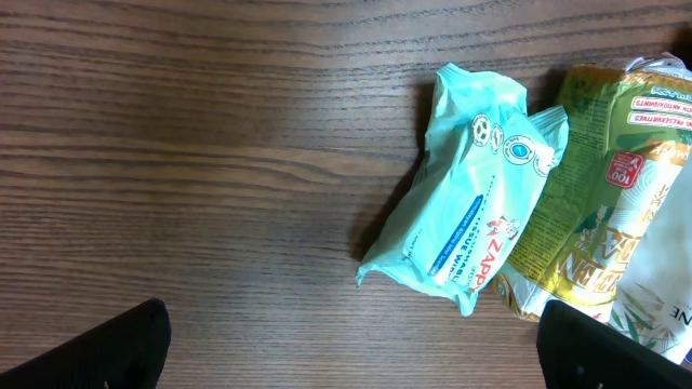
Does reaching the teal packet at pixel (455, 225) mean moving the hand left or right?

right

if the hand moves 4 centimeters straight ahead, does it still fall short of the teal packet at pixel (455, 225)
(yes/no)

yes

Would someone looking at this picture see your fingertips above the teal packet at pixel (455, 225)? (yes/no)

no

